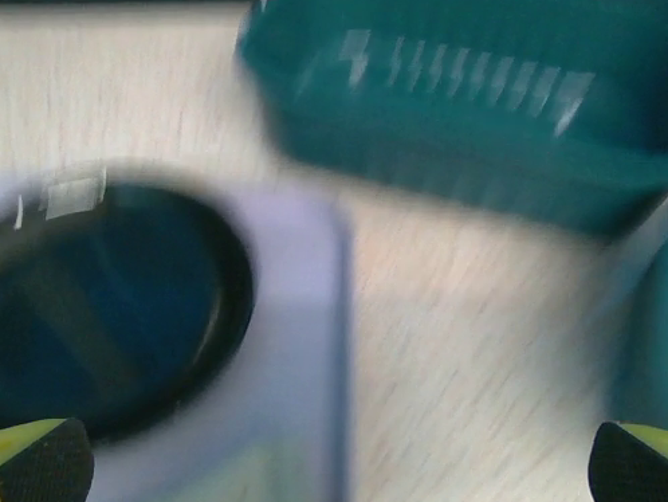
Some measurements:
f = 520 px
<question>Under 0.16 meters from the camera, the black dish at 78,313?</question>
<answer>No.</answer>
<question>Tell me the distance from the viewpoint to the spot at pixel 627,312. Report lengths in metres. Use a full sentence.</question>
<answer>In camera coordinates, the spot at pixel 627,312 has a depth of 0.250 meters.</answer>
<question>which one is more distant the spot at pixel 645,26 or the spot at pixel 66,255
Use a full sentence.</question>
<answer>Measured from the camera, the farther of the spot at pixel 645,26 and the spot at pixel 66,255 is the spot at pixel 645,26.</answer>
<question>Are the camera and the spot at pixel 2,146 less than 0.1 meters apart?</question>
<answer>No.</answer>
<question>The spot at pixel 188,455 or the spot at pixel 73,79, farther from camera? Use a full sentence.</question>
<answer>Between the spot at pixel 188,455 and the spot at pixel 73,79, the more distant from the lens is the spot at pixel 73,79.</answer>
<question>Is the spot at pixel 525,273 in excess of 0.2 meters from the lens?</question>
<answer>Yes.</answer>
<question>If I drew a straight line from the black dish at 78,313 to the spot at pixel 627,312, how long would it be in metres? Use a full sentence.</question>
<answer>The real-world distance between the black dish at 78,313 and the spot at pixel 627,312 is approximately 0.257 meters.</answer>
